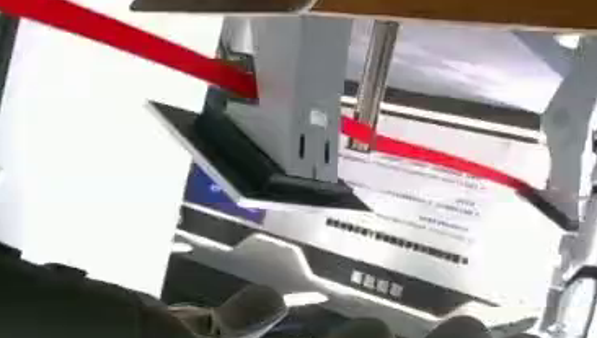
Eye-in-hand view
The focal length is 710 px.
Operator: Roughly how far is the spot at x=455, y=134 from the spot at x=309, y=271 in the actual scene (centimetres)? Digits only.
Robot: 229.3
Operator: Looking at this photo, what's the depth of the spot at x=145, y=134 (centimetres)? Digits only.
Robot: 387.8
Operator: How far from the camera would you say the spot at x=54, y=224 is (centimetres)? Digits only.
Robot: 350.2
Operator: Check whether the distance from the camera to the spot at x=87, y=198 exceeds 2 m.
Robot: Yes
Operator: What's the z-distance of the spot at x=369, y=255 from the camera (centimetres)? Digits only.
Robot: 793.5
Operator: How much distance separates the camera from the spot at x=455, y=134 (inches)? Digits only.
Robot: 300.7
